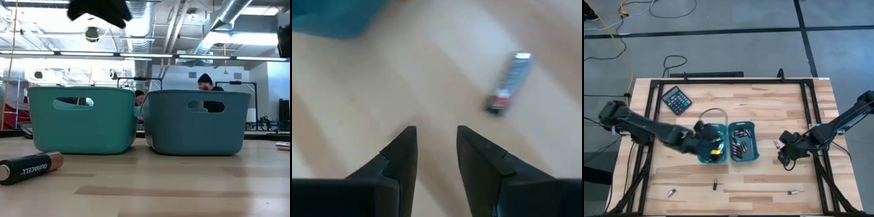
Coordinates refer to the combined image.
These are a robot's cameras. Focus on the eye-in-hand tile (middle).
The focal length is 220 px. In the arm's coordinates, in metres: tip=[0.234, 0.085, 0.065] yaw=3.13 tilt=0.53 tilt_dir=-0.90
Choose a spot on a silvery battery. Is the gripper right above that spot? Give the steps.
Silvery battery: at (508, 83)
Going straight down, the gripper lands at: (457, 126)
Offset right in the image ~ 0.039 m
Offset up in the image ~ 0.033 m
Image right, in the arm's axes = (cos(yaw), sin(yaw)) = (cos(3.13), sin(3.13)) = (-1.000, 0.012)
Image up, in the arm's axes = (-sin(yaw), cos(yaw)) = (-0.012, -1.000)
Move = offset right * image right + offset up * image up = 0.039 * (-1.000, 0.012) + 0.033 * (-0.012, -1.000) = (-0.039, -0.033) m
Target = tip + move = (0.234, 0.085) + (-0.039, -0.033) = (0.195, 0.052) m
Distance to move = sqrt((-0.039)**2 + (-0.033)**2) = 0.051 m
Lined up (within 0.02 m)? 0.051 >= 0.02, so no
